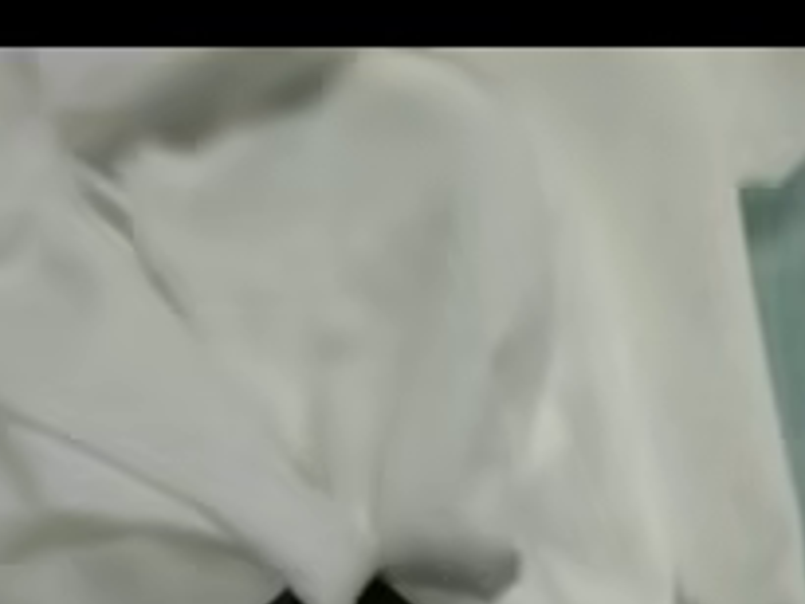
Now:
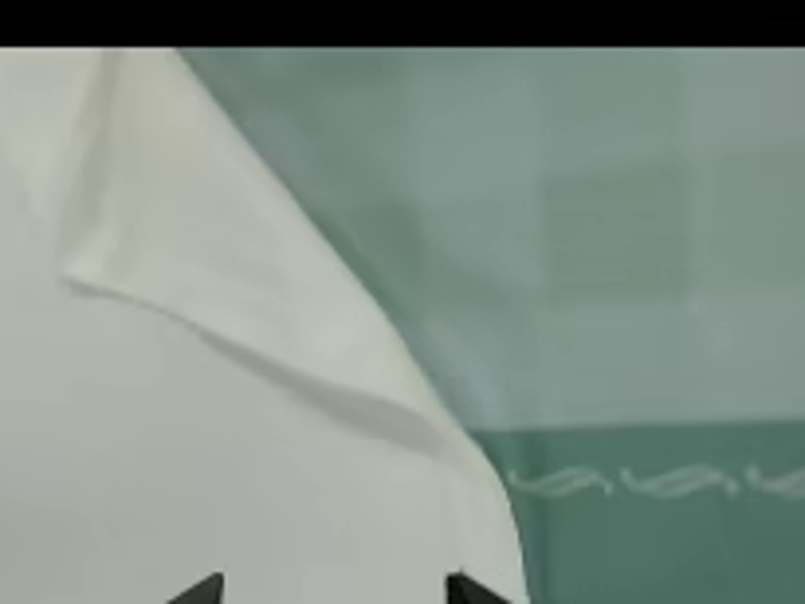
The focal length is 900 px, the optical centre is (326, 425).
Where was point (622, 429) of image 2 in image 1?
out of view
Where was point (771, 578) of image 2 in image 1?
out of view
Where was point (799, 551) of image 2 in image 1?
out of view
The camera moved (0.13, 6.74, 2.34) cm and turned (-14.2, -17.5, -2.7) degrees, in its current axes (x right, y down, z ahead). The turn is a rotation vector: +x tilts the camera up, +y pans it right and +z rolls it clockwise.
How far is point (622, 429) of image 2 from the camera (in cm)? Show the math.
In image 1: out of view, so can't triangulate
Depth ~ 28.4 cm
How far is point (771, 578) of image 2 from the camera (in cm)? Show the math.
In image 1: out of view, so can't triangulate
Depth ~ 27.2 cm
